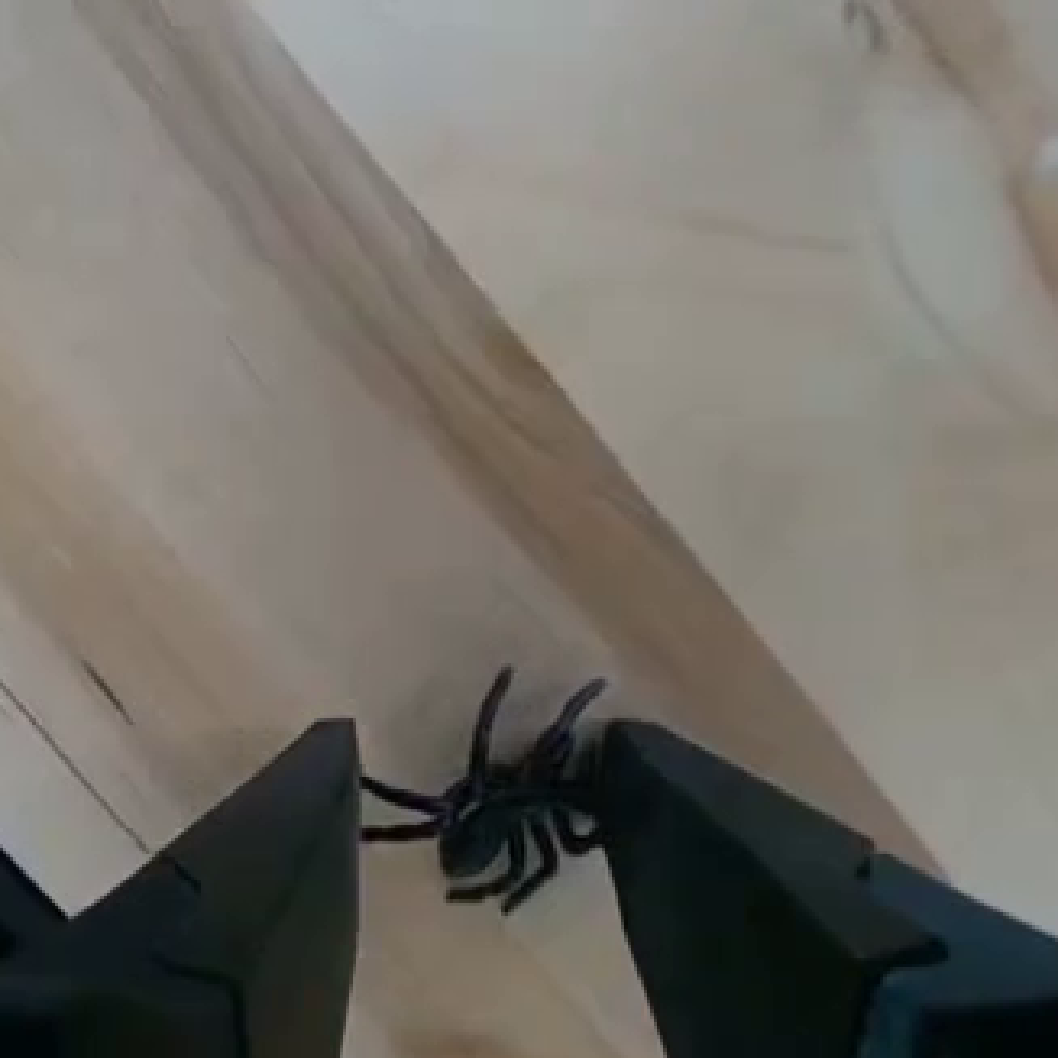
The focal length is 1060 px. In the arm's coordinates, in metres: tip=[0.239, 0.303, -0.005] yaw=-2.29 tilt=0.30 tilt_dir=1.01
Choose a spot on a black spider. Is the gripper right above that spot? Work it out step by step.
Black spider: pixel (516, 804)
Going straight down, the gripper lands at: (507, 743)
Gap right in the picture ≈ 0.002 m
Gap up in the picture ≈ -0.008 m
Picture right, in the arm's axes = (cos(yaw), sin(yaw)) = (cos(-2.29), sin(-2.29)) = (-0.659, -0.752)
Picture up, in the arm's axes = (-sin(yaw), cos(yaw)) = (0.752, -0.659)
Move = gap right × picture right + gap up × picture up = 0.002 × (-0.659, -0.752) + (-0.008) × (0.752, -0.659) = (-0.007, 0.004) m
Target = tip + move = (0.239, 0.303) + (-0.007, 0.004) = (0.232, 0.307) m
Distance to move = √((-0.007)² + 0.004²) = 0.008 m
Lined up (within 0.02 m)? 0.008 < 0.02, so yes
